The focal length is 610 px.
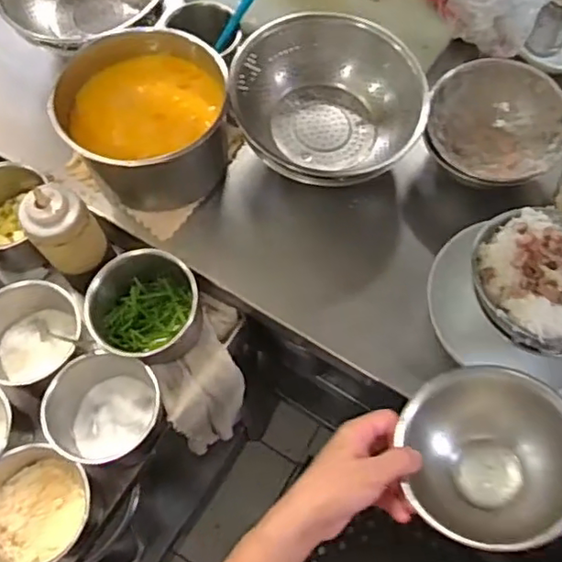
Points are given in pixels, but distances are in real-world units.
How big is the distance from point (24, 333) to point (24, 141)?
0.832 ft

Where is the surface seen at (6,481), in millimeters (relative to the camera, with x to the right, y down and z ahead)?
(-288, 211, 656)

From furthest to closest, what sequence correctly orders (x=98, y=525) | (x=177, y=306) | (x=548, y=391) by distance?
(x=177, y=306) > (x=98, y=525) > (x=548, y=391)

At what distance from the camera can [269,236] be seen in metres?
0.76

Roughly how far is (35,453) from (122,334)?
0.16m

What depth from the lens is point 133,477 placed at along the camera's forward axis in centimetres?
69.3

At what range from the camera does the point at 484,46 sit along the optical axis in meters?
0.78

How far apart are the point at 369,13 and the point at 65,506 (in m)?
0.73

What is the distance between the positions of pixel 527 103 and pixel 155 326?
532mm

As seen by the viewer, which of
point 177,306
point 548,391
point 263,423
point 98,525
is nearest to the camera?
point 548,391

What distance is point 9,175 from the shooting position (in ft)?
2.72

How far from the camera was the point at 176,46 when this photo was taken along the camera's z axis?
0.75m

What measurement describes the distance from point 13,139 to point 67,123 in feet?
0.53

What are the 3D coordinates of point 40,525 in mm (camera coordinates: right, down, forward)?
(-254, 259, 659)

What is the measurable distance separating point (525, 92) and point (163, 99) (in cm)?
43.9

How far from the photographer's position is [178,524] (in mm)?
1171

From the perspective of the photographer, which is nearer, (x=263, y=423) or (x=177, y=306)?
(x=177, y=306)

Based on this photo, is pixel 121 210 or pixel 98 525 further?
pixel 121 210

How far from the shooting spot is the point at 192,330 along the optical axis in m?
0.74

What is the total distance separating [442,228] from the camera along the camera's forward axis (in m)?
0.78

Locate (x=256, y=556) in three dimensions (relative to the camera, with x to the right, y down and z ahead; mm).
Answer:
(-19, 211, 472)

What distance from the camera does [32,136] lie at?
2.677ft

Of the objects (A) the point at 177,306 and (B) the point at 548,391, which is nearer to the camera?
(B) the point at 548,391
